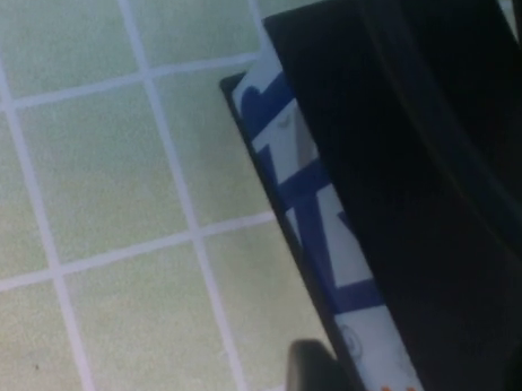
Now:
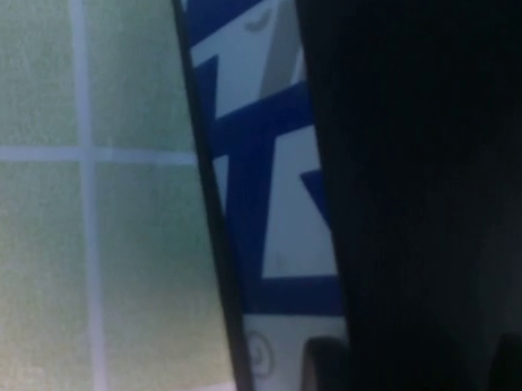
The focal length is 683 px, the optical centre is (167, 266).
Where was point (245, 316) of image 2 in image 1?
[336, 316]
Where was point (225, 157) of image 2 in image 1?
[292, 209]
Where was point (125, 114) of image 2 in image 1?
[218, 200]
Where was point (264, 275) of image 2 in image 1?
[337, 285]
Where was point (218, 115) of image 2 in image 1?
[279, 182]
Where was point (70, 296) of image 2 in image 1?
[208, 328]
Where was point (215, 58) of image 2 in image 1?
[267, 145]
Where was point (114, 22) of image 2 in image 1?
[197, 142]
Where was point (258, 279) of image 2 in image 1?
[335, 289]
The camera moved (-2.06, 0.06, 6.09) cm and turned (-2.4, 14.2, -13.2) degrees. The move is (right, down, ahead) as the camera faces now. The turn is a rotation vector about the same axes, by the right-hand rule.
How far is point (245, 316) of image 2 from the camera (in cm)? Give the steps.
In image 1: (336, 316)
Lens distortion: small
Without the rotation = (336, 316) rotated by (2.4, -14.2, 13.2) degrees = (153, 303)
Parallax in x = 153 - 245 = -92 px
Pixels from centre = 153 - 167 = -14 px
Depth = (focal length * move right - pixels from centre * move ahead) / parallax = (683 * (-2.06) - (-14) * 6.09) / (-92) = (-1406.98 - (-85.26)) / (-92) = -1321.72 / (-92) = 14.4 cm
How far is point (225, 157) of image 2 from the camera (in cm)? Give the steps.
In image 1: (292, 209)
Lens distortion: small
Without the rotation = (292, 209) rotated by (2.4, -14.2, 13.2) degrees = (136, 192)
Parallax in x = 136 - 225 = -89 px
Pixels from centre = 136 - 167 = -31 px
Depth = (focal length * move right - pixels from centre * move ahead) / parallax = (683 * (-2.06) - (-31) * 6.09) / (-89) = (-1406.98 - (-188.79)) / (-89) = -1218.19 / (-89) = 13.7 cm
